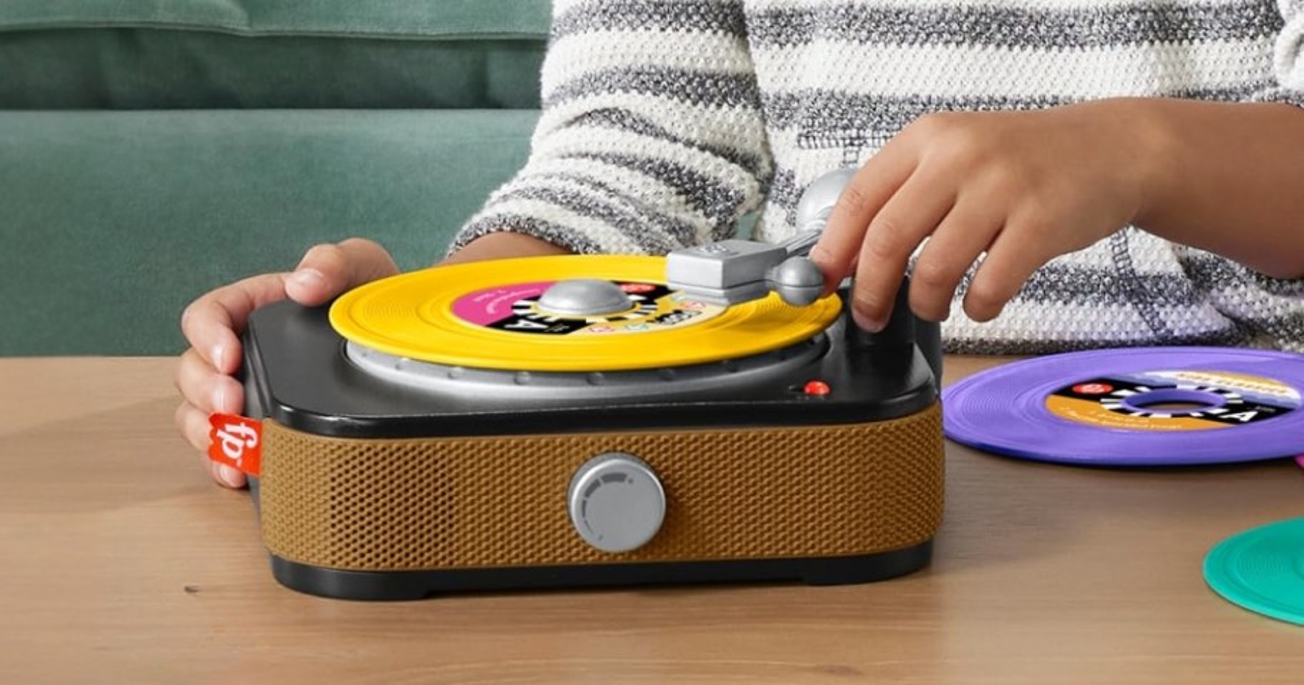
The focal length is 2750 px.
Seen from the camera, the yellow vinyl record at (x=562, y=341) lies at a depth of 83.4 centimetres.
The yellow vinyl record at (x=562, y=341) lies at a distance from the toy record player at (x=594, y=426) of about 5.6 centimetres.
The range from the camera to the silver tonearm is 85.4 centimetres.
The silver tonearm at (x=761, y=259) lies at a distance from the spot at (x=1021, y=240) of about 9.7 centimetres.
From the lens, the spot at (x=1021, y=240) is about 89.7 centimetres away.
